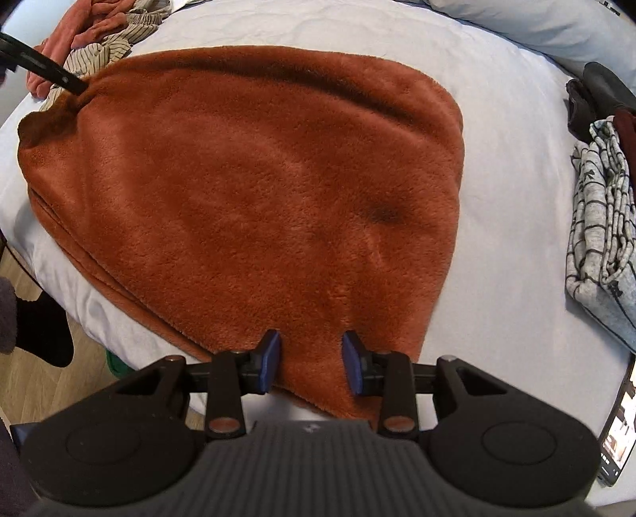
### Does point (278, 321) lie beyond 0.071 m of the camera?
yes

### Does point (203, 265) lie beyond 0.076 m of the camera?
yes

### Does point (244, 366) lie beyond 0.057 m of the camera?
yes

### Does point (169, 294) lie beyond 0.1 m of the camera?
yes

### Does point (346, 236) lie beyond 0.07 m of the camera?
yes

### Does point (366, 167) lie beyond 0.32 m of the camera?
no

